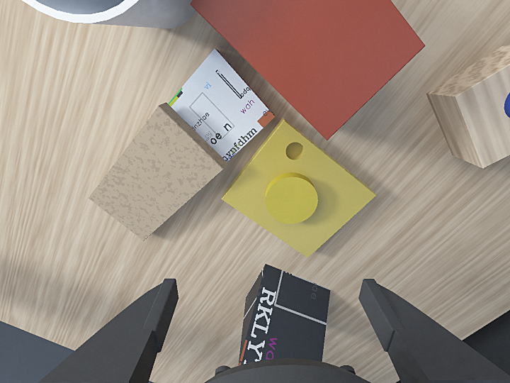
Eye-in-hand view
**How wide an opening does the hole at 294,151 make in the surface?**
1.5 cm

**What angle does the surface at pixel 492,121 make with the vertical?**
90°

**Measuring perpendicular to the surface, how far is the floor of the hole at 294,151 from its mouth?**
0.9 cm

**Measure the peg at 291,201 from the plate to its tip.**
1.1 cm

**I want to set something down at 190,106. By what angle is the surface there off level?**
0°

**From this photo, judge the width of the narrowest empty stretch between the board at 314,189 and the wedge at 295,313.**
3.8 cm

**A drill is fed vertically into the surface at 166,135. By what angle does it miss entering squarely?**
8°

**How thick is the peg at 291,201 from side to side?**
4.5 cm

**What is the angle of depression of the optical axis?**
65°

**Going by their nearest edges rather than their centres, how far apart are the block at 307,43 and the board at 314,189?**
1.1 cm

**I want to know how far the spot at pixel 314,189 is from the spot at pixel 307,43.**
11.3 cm

